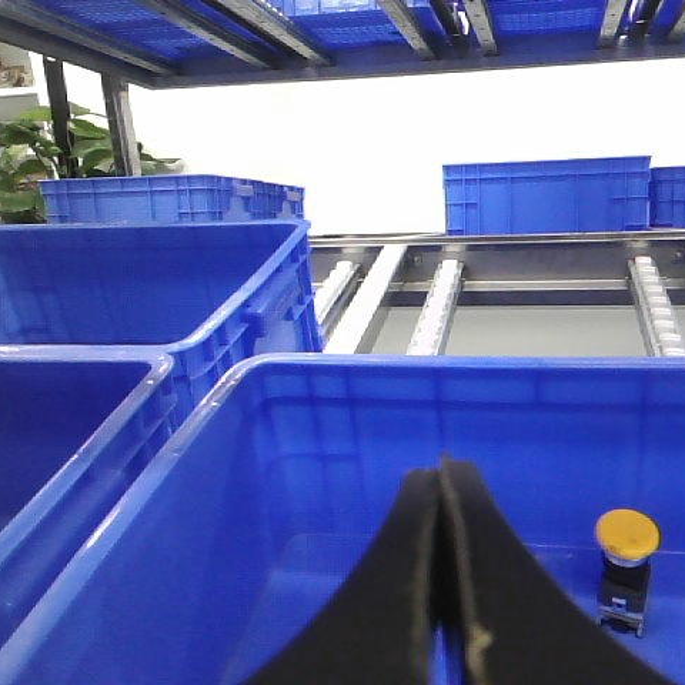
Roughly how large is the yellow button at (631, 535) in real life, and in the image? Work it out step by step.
Physical span ≈ 3.7 cm
Edge pixels: (595, 535), (658, 535)
Span in pixels = 658 - 595 = 63 px
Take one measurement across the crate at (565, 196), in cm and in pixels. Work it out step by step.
Physical span ≈ 37.5 cm
Edge pixels: (447, 201), (647, 193)
Span in pixels = sqrt((647 - 447)^2 + (201 - 193)^2) = 200 px
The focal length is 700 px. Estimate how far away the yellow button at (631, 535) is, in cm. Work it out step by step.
Distance = focal length * physical span / span in pixels = 700 * 3.7 / 63 = 41.1 cm
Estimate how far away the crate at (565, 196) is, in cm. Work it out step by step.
Distance = focal length * physical span / span in pixels = 700 * 37.5 / 200 = 131.2 cm
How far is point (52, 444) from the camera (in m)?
0.550
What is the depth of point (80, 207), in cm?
151.4
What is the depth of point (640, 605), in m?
0.436
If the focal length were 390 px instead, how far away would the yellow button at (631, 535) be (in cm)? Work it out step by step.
Distance = focal length * physical span / span in pixels = 390 * 3.7 / 63 = 22.9 cm
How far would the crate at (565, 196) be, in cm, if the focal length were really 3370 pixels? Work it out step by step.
Distance = focal length * physical span / span in pixels = 3370 * 37.5 / 200 = 631.9 cm
